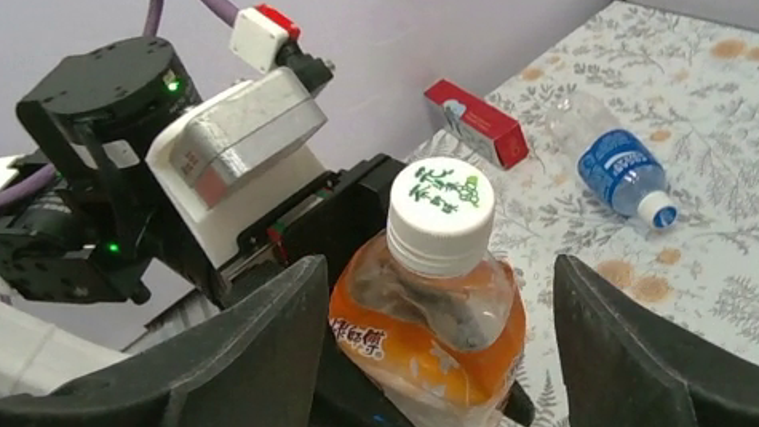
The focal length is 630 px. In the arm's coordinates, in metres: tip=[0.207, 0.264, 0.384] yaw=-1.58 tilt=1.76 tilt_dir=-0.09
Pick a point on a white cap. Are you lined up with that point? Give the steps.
White cap: at (441, 199)
Going straight down, the gripper lands: below the image
Offset right in the image ≈ 0.001 m
Offset up in the image ≈ 0.029 m
Image right, in the arm's axes = (cos(yaw), sin(yaw)) = (cos(-1.58), sin(-1.58)) = (-0.009, -1.000)
Image up, in the arm's axes = (-sin(yaw), cos(yaw)) = (1.000, -0.009)
Move = offset right × image right + offset up × image up = 0.001 × (-0.009, -1.000) + 0.029 × (1.000, -0.009) = (0.029, -0.001) m
New position = tip + move = (0.207, 0.264) + (0.029, -0.001) = (0.236, 0.263) m
Length of the move = √(0.029² + (-0.001)²) = 0.029 m
Lined up (within 0.02 m)? 0.029 ≥ 0.02, so no
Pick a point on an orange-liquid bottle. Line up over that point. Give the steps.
Orange-liquid bottle: at (429, 315)
Going straight down, the gripper lands: below the image
Offset right in the image ≈ -0.021 m
Offset up in the image ≈ 0.027 m
Image right, in the arm's axes = (cos(yaw), sin(yaw)) = (cos(-1.58), sin(-1.58)) = (-0.009, -1.000)
Image up, in the arm's axes = (-sin(yaw), cos(yaw)) = (1.000, -0.009)
Move = offset right × image right + offset up × image up = -0.021 × (-0.009, -1.000) + 0.027 × (1.000, -0.009) = (0.027, 0.021) m
New position = tip + move = (0.207, 0.264) + (0.027, 0.021) = (0.234, 0.285) m
Length of the move = √(0.027² + 0.021²) = 0.034 m
Lined up before the move (within 0.02 m)? 0.034 ≥ 0.02, so no
